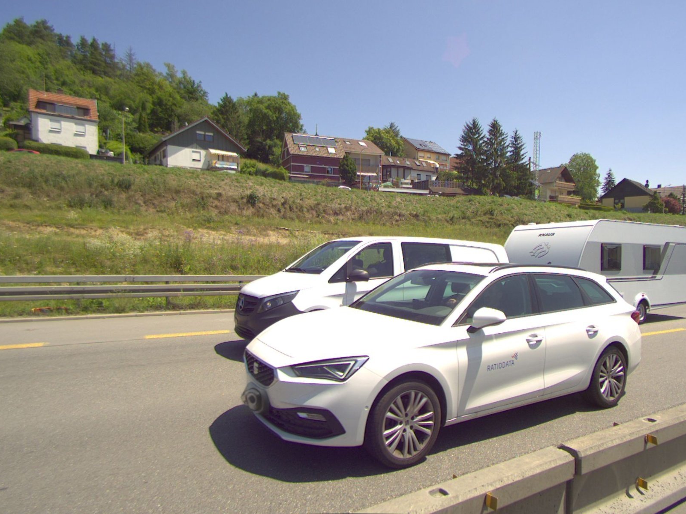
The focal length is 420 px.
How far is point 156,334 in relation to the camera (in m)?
7.77

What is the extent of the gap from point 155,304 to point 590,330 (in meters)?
10.6

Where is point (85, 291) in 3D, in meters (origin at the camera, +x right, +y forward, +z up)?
(-6.19, 10.39, -0.81)

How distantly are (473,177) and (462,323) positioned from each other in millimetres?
79680

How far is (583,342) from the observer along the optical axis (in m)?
4.04

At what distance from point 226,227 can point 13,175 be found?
1487 centimetres

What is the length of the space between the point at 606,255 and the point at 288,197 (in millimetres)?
37711

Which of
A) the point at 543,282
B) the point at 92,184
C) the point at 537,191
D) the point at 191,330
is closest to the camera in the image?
the point at 543,282

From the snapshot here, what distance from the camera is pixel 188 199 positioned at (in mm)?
37131

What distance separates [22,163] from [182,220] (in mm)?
12570

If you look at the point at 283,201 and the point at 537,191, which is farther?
the point at 537,191

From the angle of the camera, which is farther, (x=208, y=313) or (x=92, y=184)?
(x=92, y=184)

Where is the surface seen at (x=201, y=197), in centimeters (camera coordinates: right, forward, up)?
(-1280, 3876, 517)

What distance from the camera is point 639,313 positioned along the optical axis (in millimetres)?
4673

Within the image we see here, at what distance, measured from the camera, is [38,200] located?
30.8m

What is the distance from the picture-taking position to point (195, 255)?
55.3 feet

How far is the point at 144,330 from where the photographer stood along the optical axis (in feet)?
26.7

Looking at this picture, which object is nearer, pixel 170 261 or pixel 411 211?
pixel 170 261

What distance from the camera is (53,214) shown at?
2851 centimetres

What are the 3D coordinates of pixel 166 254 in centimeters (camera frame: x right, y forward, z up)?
(-650, 1589, 9)

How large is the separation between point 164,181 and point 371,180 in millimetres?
43615

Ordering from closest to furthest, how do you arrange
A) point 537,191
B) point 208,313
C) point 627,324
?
point 627,324 → point 208,313 → point 537,191

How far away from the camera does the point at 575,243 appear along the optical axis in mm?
10087
